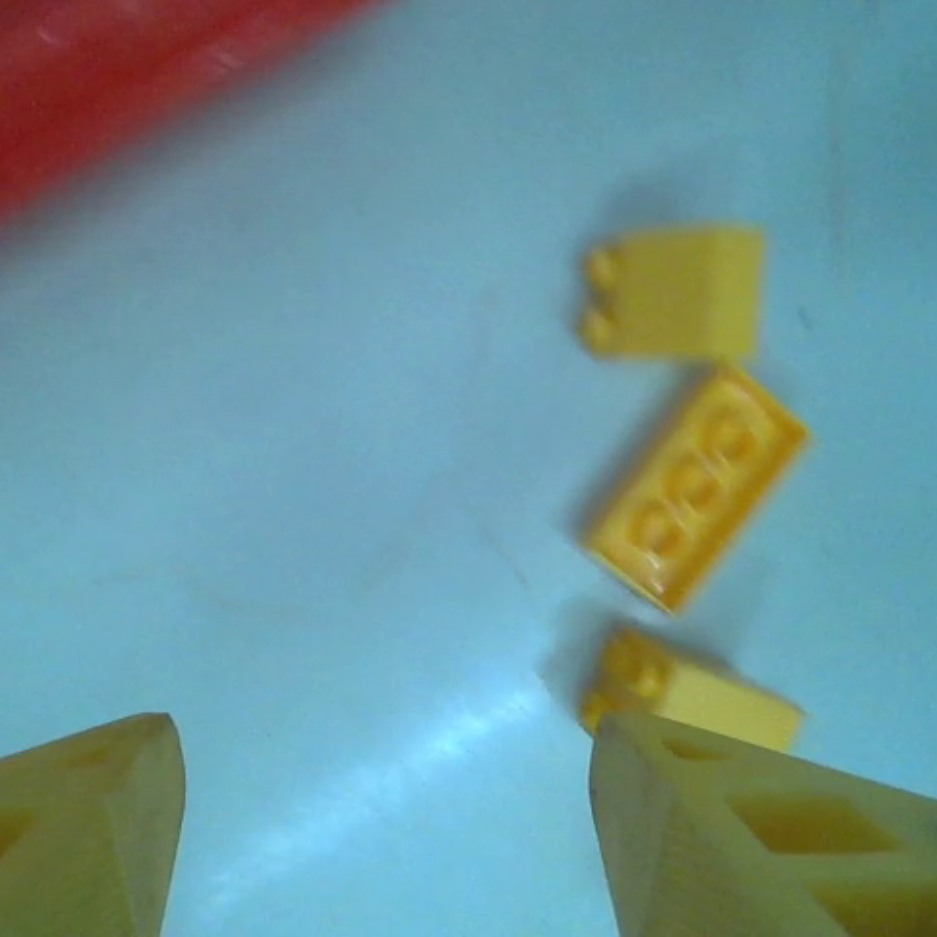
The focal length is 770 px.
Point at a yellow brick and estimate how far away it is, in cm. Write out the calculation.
Pixel: (674, 291)
Opposite edges: (592, 291), (758, 291)
Apparent size = 758 - 592 = 166 px
Real size ~ 4.1 cm
Distance = focal length * real size / apparent size = 770 * 4.1 / 166 = 19.0 cm
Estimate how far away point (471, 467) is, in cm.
20.9
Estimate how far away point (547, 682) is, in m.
0.22
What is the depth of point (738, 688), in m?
0.19
